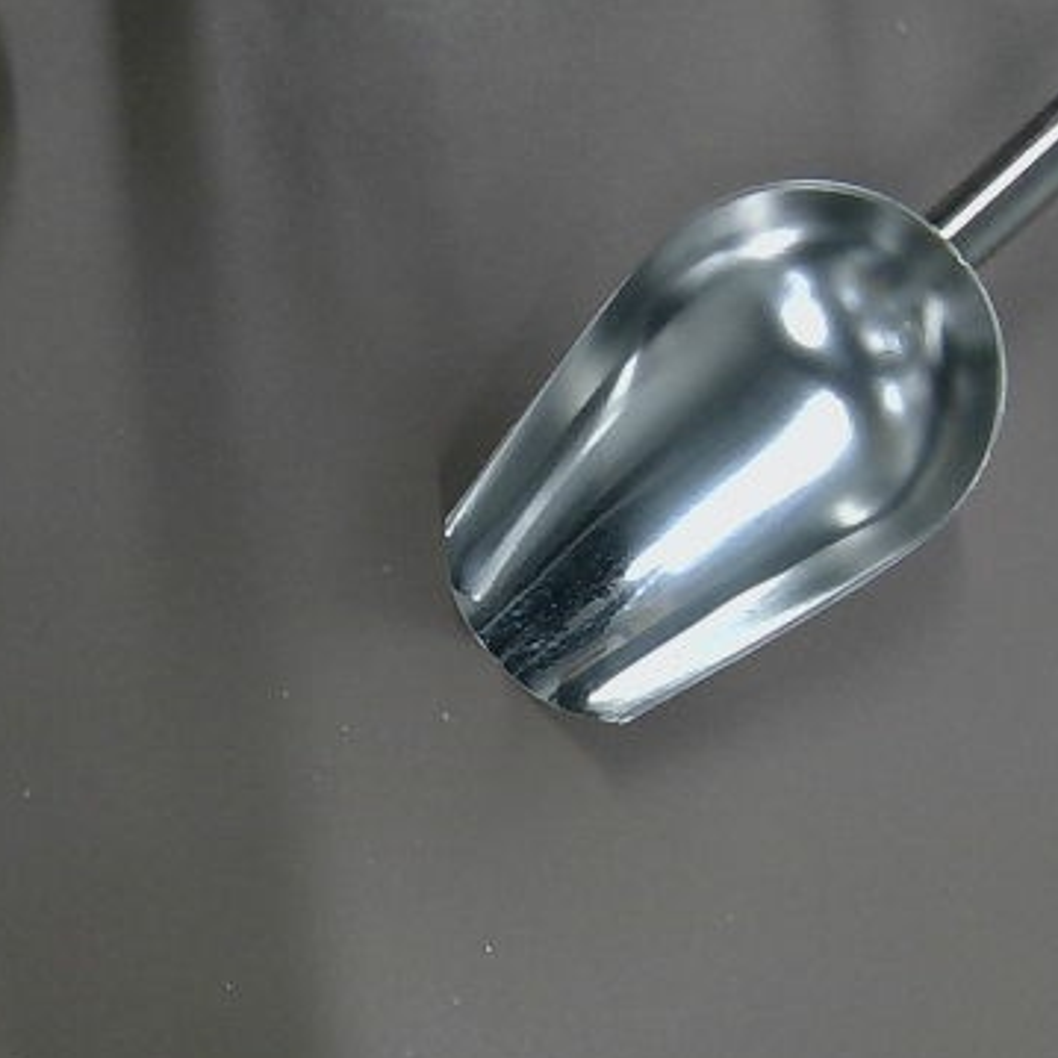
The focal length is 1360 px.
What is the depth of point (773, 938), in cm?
36.4
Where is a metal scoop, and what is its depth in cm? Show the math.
Pixel: (744, 487)
Endpoints: (754, 187), (996, 429)
Span in the image = sqrt((996 - 754)^2 + (429 - 187)^2) = 342 px
Physical span ≈ 8.4 cm
Depth = focal length * physical span / span in the image = 1360 * 8.4 / 342 = 33.4 cm
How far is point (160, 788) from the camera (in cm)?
37.0
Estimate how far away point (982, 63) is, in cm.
37.3
